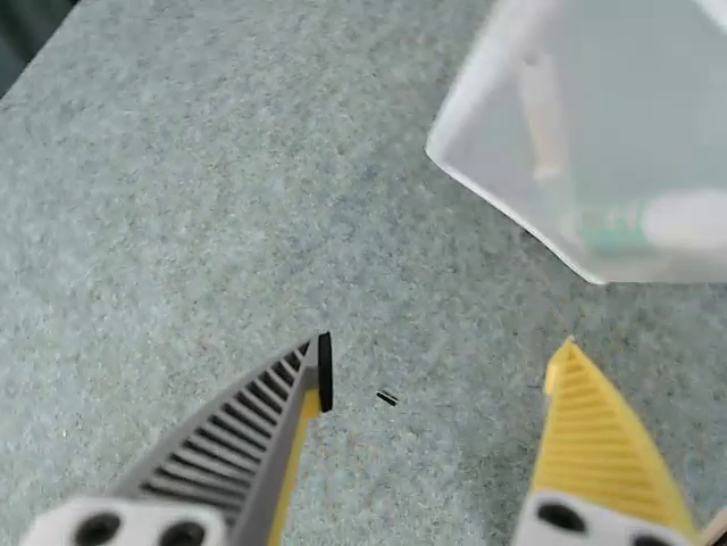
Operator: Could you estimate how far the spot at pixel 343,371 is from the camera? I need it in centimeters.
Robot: approximately 31.3 centimeters
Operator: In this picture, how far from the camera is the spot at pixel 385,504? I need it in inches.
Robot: approximately 11.6 inches
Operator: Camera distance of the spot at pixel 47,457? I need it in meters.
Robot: approximately 0.359 meters
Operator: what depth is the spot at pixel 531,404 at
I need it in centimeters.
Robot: approximately 28.3 centimeters
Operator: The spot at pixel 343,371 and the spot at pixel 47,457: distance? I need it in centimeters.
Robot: approximately 22.2 centimeters
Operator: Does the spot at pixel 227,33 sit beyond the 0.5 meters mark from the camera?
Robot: no
